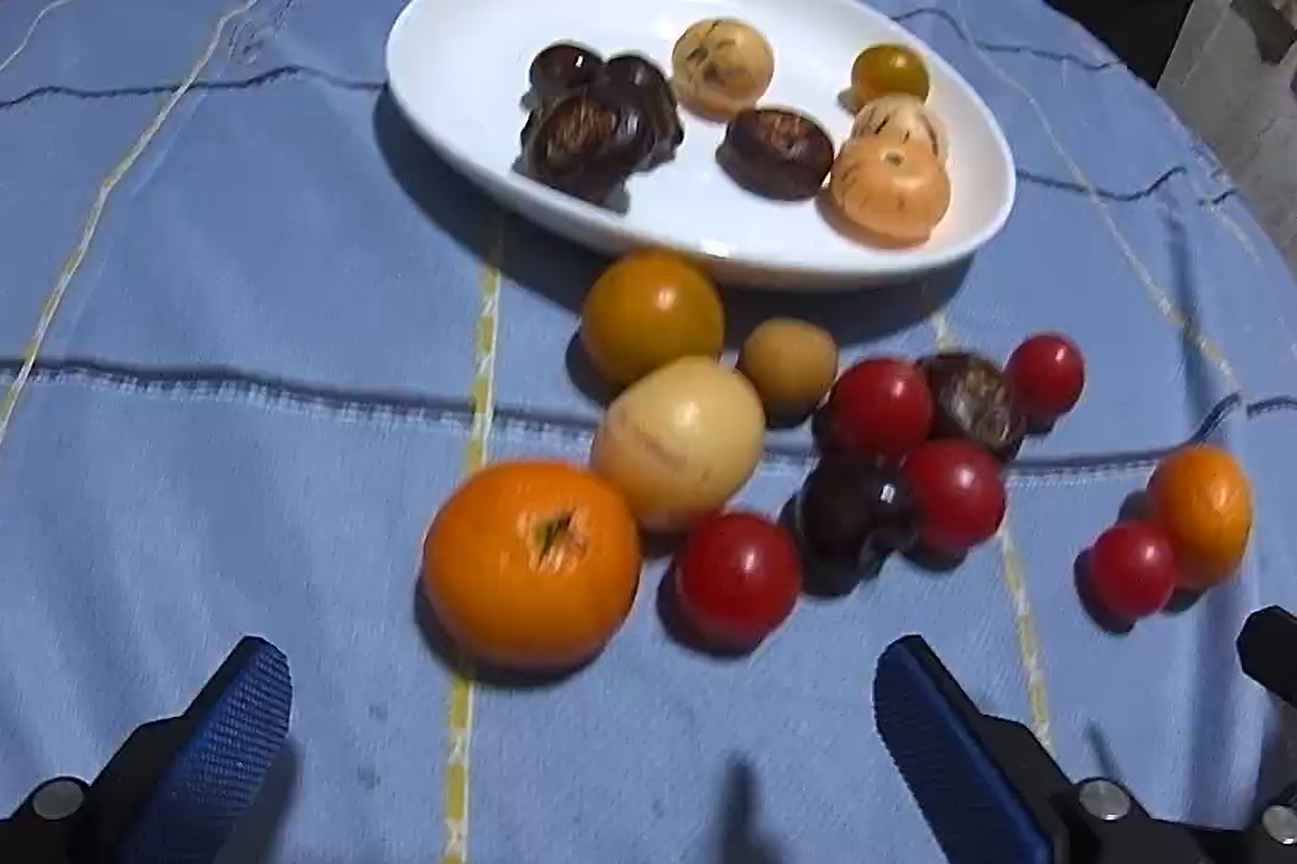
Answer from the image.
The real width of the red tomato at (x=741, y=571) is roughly 1.1 inches.
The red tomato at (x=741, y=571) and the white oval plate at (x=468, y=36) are 10.0 inches apart.
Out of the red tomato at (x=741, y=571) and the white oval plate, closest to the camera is the red tomato.
